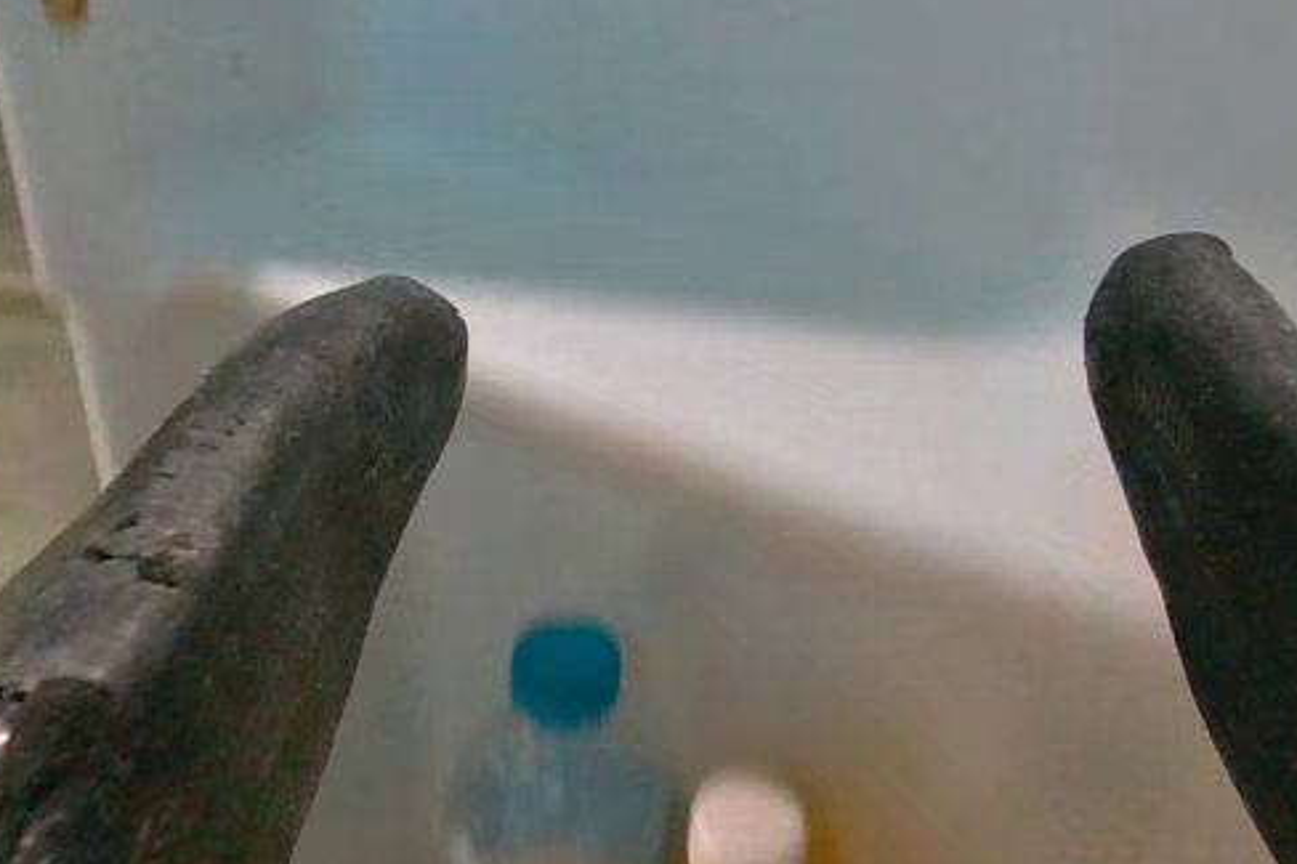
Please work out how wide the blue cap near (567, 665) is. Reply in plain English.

Probably around 1.1 in.

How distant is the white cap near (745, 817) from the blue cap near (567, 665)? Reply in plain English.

Close to 2.3 in.

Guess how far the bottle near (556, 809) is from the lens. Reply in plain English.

Approximately 11.4 in.

